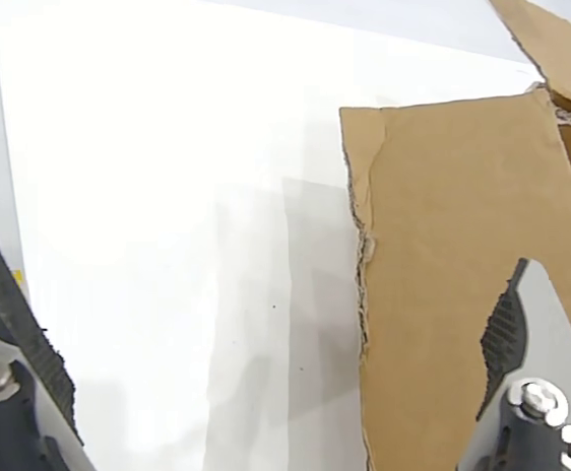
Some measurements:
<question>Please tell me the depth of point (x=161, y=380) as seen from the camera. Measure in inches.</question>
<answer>10.4 inches, roughly.</answer>
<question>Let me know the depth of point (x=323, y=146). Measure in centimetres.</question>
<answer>That's 40.6 centimetres.</answer>
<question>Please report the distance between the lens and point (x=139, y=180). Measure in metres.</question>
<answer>0.309 metres, roughly.</answer>
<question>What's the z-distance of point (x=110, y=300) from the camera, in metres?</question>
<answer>The camera is 0.269 metres from point (x=110, y=300).</answer>
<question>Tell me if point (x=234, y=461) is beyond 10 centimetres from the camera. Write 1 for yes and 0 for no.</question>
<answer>1</answer>
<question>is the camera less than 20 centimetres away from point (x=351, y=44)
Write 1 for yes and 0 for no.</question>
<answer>0</answer>
